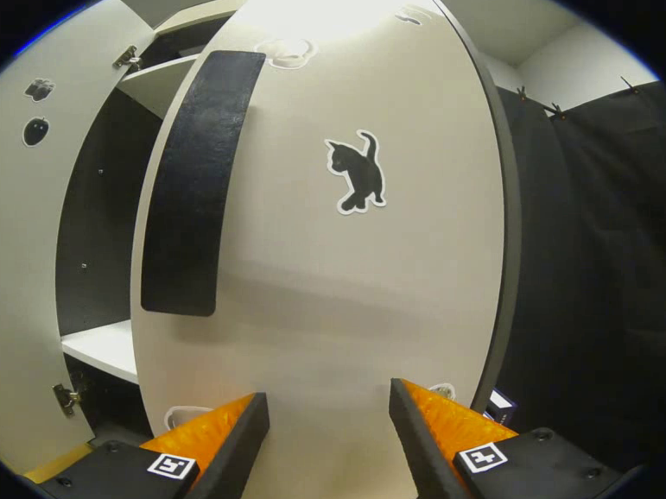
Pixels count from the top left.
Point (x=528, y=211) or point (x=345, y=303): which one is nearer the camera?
point (x=345, y=303)
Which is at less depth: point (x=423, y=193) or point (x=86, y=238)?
point (x=423, y=193)
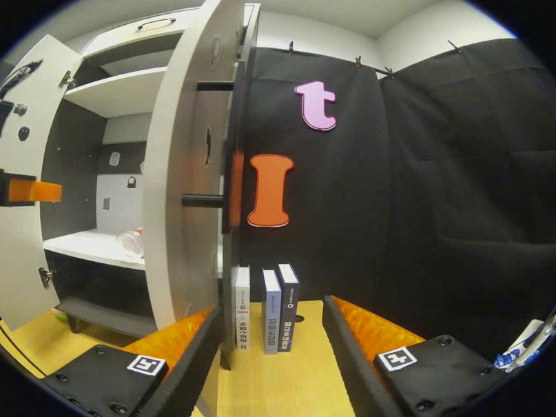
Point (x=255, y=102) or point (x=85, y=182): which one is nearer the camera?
point (x=85, y=182)
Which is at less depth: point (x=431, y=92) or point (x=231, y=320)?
point (x=231, y=320)
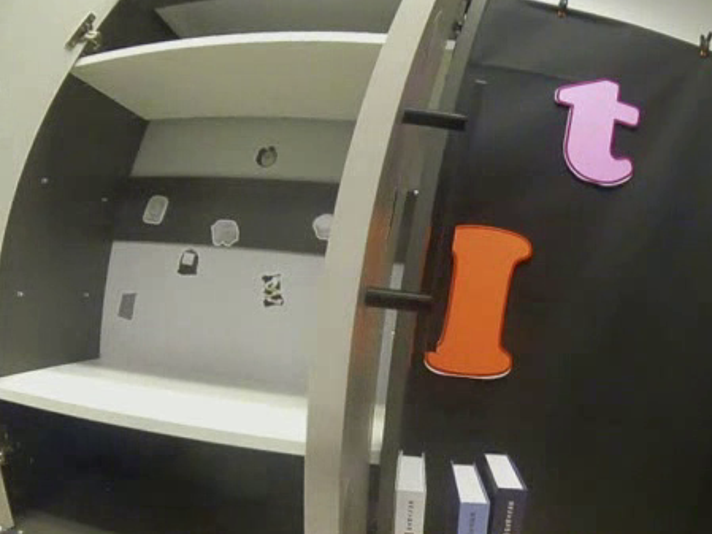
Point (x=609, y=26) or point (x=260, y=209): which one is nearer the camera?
point (x=260, y=209)
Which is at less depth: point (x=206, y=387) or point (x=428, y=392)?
point (x=206, y=387)
